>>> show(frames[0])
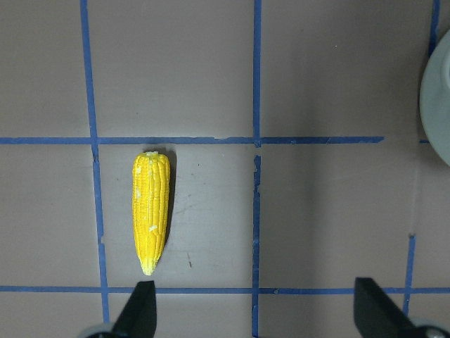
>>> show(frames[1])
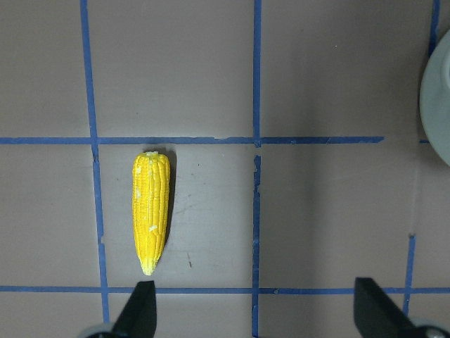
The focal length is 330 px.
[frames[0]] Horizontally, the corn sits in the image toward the left.
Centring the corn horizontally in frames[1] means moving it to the right.
